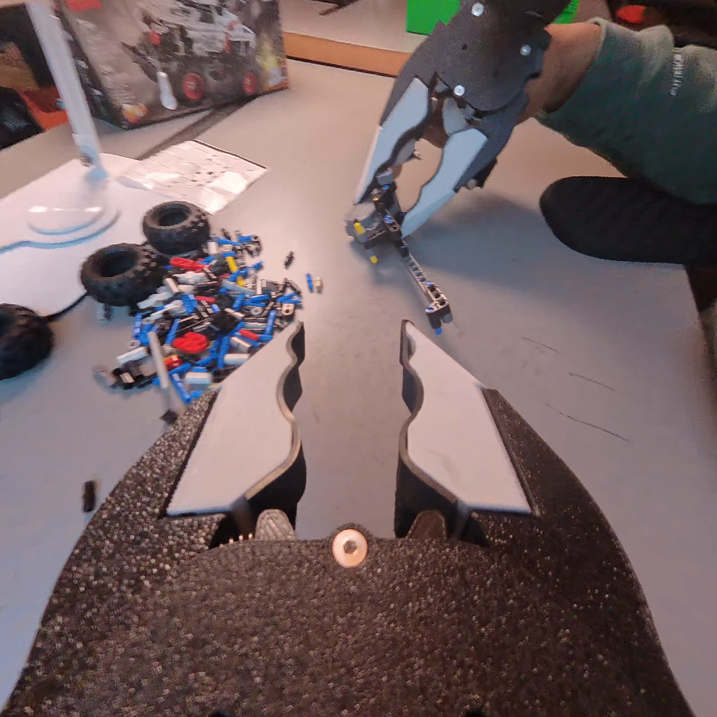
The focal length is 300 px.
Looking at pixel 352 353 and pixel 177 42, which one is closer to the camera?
pixel 352 353

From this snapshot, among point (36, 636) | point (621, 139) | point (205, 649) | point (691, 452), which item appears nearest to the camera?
point (205, 649)

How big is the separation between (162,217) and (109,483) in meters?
0.23

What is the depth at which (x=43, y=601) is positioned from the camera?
0.471 feet

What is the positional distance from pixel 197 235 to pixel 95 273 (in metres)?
0.08

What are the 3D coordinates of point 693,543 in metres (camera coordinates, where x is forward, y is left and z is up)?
(0.168, -0.187, -0.103)

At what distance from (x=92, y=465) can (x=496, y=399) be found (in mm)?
222

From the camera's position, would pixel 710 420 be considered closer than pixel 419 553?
No

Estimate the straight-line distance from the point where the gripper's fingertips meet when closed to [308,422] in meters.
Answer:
0.08

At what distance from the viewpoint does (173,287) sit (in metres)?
0.24

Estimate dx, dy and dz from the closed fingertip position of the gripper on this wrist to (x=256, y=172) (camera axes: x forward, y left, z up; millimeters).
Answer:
(201, 120, 204)

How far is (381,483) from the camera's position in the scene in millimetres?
179

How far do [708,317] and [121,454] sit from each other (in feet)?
1.51

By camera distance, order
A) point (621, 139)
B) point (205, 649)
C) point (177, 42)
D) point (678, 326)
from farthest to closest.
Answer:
point (177, 42), point (621, 139), point (678, 326), point (205, 649)

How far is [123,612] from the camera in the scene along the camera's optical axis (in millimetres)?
47

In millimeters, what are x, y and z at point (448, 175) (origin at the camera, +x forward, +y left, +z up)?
(244, -73, 149)

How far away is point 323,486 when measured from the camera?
0.18 metres

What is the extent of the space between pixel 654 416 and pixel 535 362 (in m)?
0.08

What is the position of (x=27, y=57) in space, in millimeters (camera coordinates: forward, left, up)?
(1404, 1545, 1404)

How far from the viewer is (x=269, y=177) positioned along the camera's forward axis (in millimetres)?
353

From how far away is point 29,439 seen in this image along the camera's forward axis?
0.18m

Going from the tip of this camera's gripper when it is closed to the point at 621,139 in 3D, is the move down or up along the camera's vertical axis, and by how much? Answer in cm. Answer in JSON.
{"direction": "up", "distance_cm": 19.6}

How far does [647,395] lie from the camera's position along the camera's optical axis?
217mm

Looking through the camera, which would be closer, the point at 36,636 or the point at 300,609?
the point at 300,609

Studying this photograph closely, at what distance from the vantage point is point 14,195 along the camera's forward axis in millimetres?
307

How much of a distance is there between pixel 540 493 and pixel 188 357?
22.0 cm

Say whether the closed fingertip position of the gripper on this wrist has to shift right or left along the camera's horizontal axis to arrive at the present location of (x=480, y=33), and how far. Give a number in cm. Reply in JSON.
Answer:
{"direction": "right", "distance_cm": 8.4}
